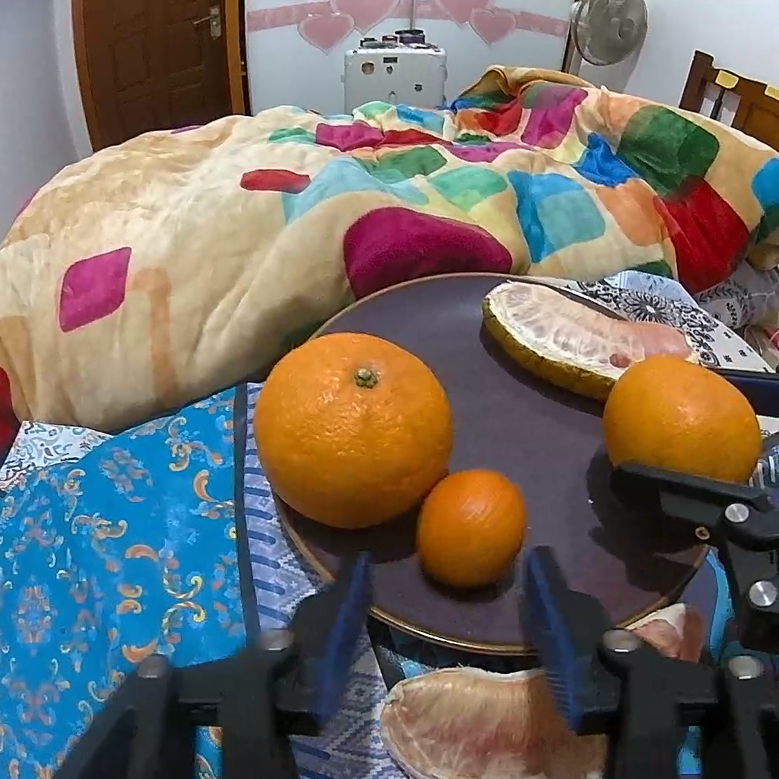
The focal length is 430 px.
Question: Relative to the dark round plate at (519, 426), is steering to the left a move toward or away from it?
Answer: Away from

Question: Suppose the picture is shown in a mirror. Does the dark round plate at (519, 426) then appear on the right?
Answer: No

